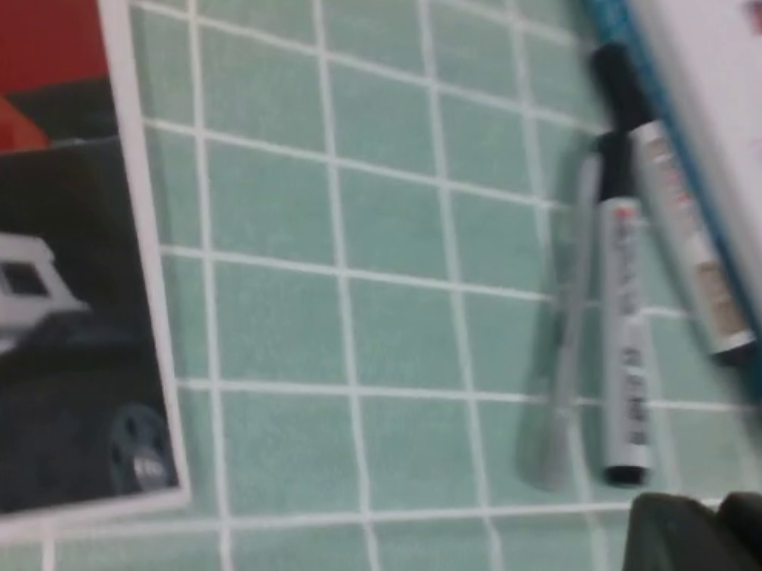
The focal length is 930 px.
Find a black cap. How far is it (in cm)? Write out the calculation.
Location: (611, 65)
Edge pixels: (603, 45), (637, 128)
Apparent span = sqrt((637 - 603)^2 + (128 - 45)^2) = 90 px
Physical span: about 3.6 cm
Distance from the camera = focal length * physical span / apparent span = 930 * 3.6 / 90 = 37.2 cm
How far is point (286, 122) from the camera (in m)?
0.281
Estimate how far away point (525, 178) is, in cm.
32.9
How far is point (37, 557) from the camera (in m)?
0.213
